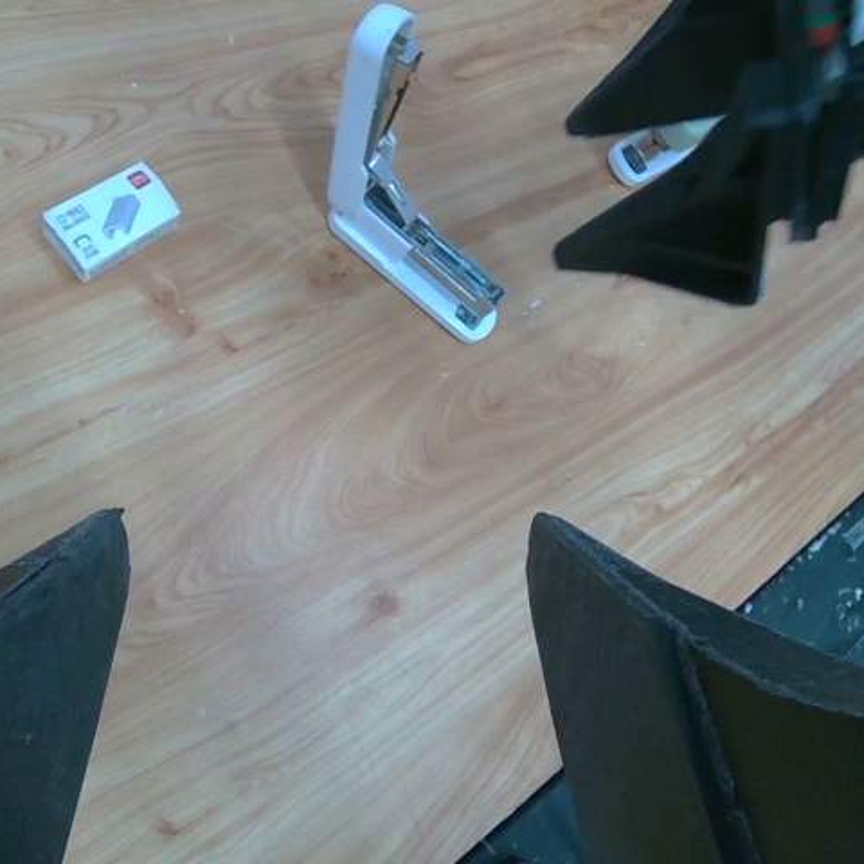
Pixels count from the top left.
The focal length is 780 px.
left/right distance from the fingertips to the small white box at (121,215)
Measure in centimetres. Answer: left: 9.4 centimetres
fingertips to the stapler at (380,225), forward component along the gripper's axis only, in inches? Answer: approximately 9.6 inches
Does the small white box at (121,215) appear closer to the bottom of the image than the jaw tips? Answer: no
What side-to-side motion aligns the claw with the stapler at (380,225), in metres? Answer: right: 0.023 metres
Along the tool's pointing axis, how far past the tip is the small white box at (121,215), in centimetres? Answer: approximately 21.2 centimetres
